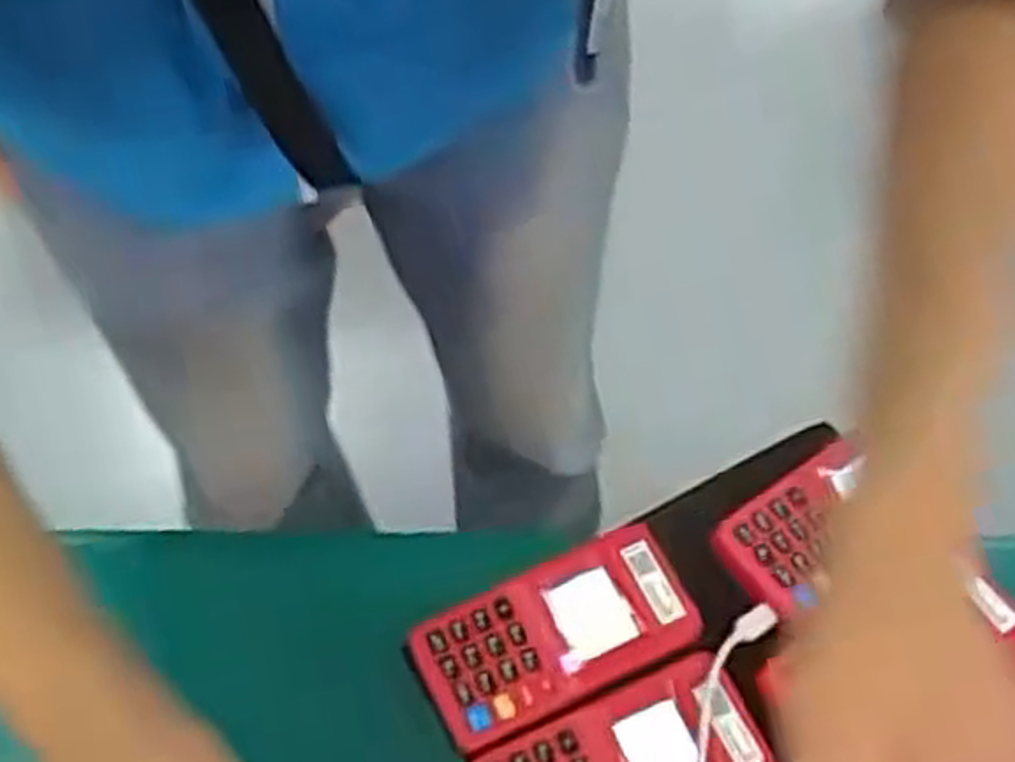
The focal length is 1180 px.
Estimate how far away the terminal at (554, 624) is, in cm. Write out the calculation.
Endpoints: (429, 699), (675, 574)
Physical span: about 12.5 cm
Apparent span = sqrt((675 - 429)^2 + (699 - 574)^2) = 276 px
Distance from the camera = focal length * physical span / apparent span = 1180 * 12.5 / 276 = 53.4 cm
